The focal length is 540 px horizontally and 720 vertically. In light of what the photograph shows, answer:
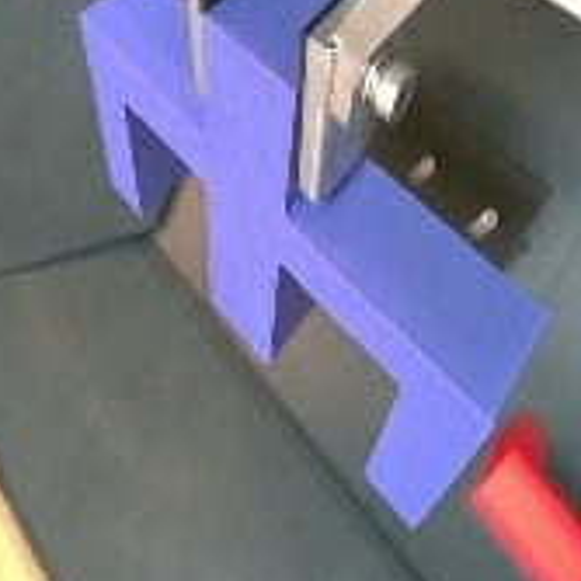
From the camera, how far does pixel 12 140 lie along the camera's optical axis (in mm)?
471

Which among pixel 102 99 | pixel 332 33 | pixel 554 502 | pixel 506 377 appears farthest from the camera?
pixel 554 502

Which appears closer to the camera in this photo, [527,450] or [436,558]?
[527,450]

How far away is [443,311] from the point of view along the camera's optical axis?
0.141 metres

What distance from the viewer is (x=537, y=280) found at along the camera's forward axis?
1.254 feet

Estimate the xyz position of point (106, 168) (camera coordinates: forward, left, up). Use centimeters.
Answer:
(49.0, 17.3, 8.5)

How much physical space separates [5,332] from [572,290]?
473 millimetres

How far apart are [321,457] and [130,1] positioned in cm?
35.5

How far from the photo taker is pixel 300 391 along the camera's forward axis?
477 mm

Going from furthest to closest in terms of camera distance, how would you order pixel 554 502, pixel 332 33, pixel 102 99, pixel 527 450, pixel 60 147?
1. pixel 60 147
2. pixel 527 450
3. pixel 554 502
4. pixel 102 99
5. pixel 332 33

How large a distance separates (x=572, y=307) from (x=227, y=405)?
272 mm

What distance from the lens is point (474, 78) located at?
0.385 meters

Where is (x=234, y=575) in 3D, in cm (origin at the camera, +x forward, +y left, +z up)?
(43.4, 4.4, -16.6)

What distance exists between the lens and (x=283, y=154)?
5.22 inches

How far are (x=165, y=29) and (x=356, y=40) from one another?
0.312 ft

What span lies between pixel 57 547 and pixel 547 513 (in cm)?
35.6

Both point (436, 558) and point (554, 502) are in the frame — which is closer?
point (554, 502)

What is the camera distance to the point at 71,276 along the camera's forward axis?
0.520 metres

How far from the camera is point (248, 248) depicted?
0.167 meters

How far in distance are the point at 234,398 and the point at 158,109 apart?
33.8cm

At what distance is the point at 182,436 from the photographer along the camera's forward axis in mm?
470

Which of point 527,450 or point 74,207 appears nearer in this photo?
point 527,450

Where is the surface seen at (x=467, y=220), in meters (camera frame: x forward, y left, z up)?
(0.392, -0.124, 0.038)
